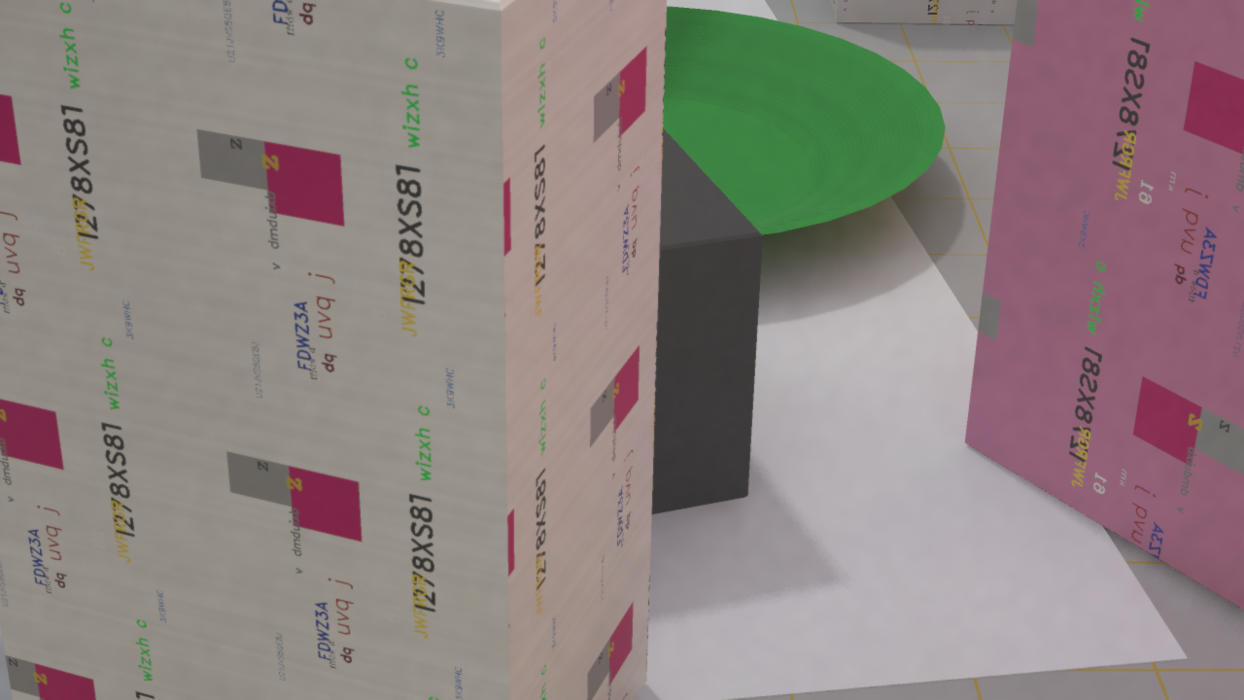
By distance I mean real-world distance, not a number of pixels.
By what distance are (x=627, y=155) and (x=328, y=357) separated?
59 millimetres

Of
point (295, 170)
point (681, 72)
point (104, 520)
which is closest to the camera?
point (295, 170)

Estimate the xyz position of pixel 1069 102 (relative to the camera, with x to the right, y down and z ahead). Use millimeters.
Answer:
(92, -51, 413)

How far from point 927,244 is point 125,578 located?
290 millimetres

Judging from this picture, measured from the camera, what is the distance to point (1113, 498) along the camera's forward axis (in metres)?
0.436

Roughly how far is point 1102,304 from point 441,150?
19.5cm

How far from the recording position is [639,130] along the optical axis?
1.062ft

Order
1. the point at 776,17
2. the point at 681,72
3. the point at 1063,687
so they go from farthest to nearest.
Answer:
1. the point at 776,17
2. the point at 681,72
3. the point at 1063,687

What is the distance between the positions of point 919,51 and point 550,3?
0.435 metres

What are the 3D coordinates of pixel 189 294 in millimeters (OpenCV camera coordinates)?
(-65, -8, 302)

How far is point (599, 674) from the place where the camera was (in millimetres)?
360

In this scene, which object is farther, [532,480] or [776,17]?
[776,17]

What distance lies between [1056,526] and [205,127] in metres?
0.230

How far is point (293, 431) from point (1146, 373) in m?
0.194

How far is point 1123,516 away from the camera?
1.428 feet

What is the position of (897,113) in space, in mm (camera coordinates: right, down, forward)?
(82, -70, 600)

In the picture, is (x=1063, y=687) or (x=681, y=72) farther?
(x=681, y=72)

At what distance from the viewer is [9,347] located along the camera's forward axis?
12.60 inches

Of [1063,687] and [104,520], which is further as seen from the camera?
[1063,687]

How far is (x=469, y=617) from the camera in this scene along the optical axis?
1.021 feet

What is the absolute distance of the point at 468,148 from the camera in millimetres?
272

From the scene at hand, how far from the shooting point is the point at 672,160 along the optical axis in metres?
0.448

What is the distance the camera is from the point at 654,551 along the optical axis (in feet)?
1.413
